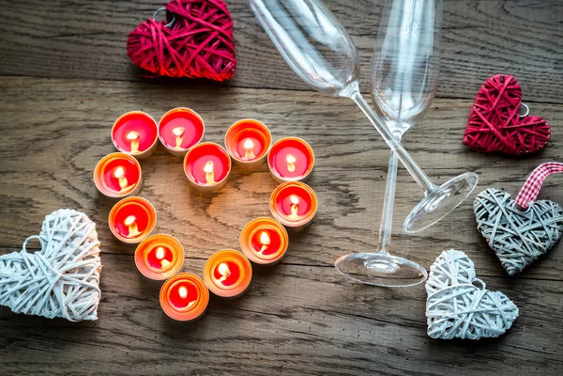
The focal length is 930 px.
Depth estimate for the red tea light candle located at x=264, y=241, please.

Looks like 0.74 m.

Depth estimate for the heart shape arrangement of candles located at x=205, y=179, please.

Looks like 0.76 m.

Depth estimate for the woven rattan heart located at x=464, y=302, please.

Looks like 0.71 m.

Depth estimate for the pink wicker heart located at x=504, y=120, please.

Looks like 0.75 m.

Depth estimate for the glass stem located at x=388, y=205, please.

Looks like 0.72 m.

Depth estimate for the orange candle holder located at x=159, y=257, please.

Looks like 0.74 m.

